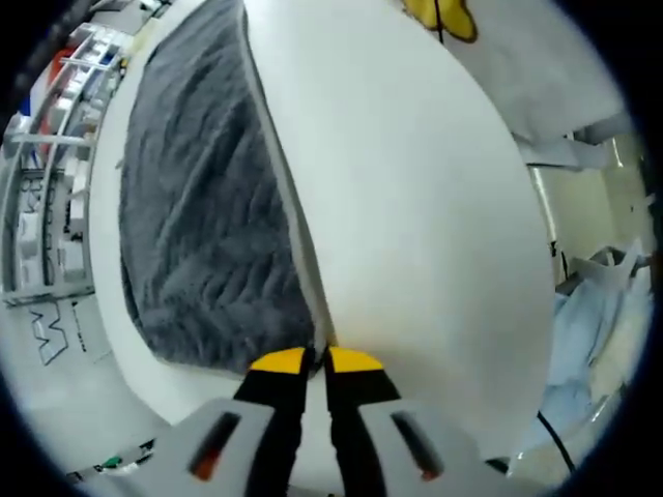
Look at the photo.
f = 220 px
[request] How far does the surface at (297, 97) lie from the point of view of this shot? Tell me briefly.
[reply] The surface at (297, 97) is at a depth of 124 millimetres.
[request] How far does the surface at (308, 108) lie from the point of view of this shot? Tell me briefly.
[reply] The surface at (308, 108) is at a depth of 122 millimetres.
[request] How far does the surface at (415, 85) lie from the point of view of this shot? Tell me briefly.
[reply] The surface at (415, 85) is at a depth of 97 millimetres.
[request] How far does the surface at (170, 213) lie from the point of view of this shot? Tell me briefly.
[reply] The surface at (170, 213) is at a depth of 158 millimetres.
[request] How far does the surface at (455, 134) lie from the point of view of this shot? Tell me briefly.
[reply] The surface at (455, 134) is at a depth of 93 millimetres.
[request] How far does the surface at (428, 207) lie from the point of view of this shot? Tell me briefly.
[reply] The surface at (428, 207) is at a depth of 103 millimetres.
